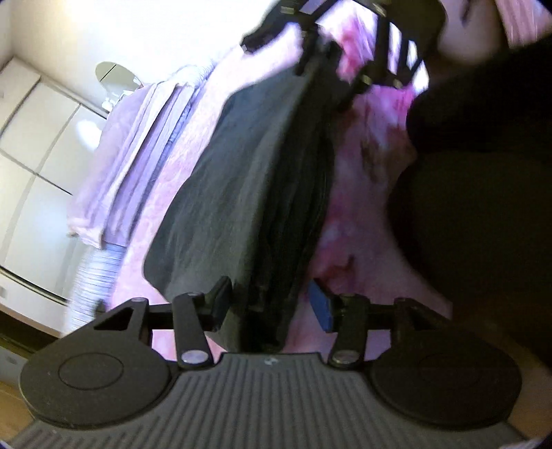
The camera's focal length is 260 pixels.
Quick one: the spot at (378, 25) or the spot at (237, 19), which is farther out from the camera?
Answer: the spot at (237, 19)
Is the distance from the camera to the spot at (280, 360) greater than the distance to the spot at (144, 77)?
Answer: no
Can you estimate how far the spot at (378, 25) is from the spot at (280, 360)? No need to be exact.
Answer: 0.2 m
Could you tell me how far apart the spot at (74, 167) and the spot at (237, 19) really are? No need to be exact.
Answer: 1.7 m
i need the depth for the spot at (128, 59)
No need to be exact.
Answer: 1.2 m
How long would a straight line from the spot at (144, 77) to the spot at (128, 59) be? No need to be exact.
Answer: 0.2 m
